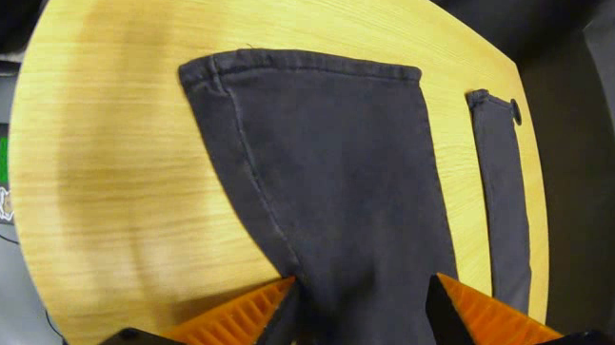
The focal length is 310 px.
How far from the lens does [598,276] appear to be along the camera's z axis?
1.337 feet

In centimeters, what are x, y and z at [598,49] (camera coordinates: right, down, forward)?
(56.3, -28.5, 34.8)

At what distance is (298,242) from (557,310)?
2.562 ft

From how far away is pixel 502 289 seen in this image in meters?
0.293

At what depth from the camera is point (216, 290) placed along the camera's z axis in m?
0.124

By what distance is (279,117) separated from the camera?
0.496 feet

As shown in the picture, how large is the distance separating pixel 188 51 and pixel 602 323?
35.95 inches

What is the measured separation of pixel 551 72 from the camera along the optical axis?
17.93 inches

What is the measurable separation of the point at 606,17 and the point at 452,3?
1.252ft

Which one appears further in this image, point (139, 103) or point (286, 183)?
point (286, 183)

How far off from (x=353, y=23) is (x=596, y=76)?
562 millimetres

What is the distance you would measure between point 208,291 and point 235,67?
0.385 feet

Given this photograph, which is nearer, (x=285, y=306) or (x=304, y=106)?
(x=285, y=306)

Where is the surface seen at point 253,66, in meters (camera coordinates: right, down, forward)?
(-0.029, -0.060, 0.144)

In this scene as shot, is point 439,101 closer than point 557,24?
Yes

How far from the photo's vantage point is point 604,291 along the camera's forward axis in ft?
1.289

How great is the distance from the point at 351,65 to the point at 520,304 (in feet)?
1.455

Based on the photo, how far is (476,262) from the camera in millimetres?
264

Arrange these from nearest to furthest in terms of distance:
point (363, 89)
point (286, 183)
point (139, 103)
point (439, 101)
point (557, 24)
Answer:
point (139, 103), point (286, 183), point (363, 89), point (439, 101), point (557, 24)

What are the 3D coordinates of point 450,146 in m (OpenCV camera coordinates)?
(0.133, -0.027, 0.261)

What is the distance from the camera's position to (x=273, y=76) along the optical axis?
0.152 meters

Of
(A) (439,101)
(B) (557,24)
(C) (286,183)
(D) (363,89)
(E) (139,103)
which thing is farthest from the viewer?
(B) (557,24)

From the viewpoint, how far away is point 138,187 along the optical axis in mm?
112
